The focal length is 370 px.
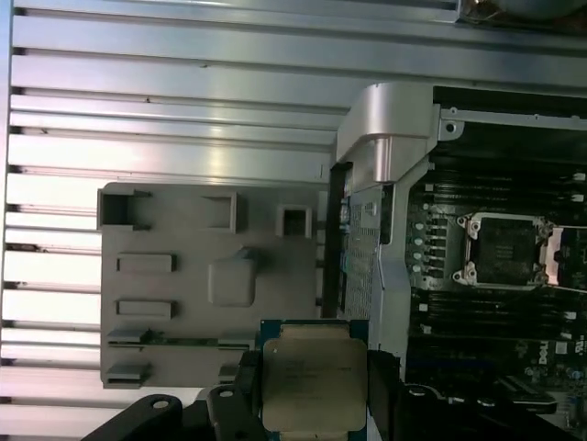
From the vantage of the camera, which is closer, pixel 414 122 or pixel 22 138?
pixel 414 122

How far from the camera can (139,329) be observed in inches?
14.43

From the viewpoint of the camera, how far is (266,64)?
37.3 centimetres

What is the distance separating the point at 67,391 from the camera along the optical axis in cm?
37.6

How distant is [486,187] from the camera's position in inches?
14.28

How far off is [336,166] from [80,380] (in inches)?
13.48

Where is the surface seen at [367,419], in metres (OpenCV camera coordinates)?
(0.031, 0.081, 0.150)

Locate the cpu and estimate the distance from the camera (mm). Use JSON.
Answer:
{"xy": [313, 380], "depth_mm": 149}

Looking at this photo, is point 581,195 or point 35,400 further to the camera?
point 35,400

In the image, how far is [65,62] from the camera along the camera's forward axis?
36.7cm

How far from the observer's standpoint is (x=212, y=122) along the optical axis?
1.225 feet

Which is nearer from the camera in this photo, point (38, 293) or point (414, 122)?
point (414, 122)

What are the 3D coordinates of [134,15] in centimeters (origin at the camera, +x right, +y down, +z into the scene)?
(-16.1, -21.5, 36.8)

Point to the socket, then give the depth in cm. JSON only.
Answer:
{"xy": [503, 251], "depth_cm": 36.4}

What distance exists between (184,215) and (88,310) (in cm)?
14.1

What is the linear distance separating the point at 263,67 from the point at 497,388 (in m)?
0.375

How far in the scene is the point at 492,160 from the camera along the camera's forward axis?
361 mm

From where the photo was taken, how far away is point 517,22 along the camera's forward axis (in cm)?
37.8

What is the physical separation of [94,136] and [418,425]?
1.283ft
